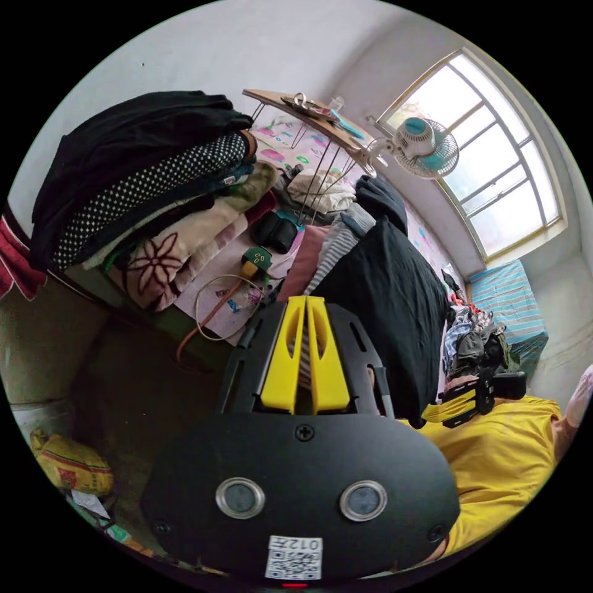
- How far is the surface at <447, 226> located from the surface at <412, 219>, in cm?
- 98.4 cm
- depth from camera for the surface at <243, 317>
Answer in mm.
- Around 569 mm.
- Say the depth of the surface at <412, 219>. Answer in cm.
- 191.1 cm or so.
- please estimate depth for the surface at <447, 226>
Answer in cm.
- About 210.5 cm.
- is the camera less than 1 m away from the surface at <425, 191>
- no
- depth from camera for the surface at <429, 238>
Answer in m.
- 2.036 m from the camera.
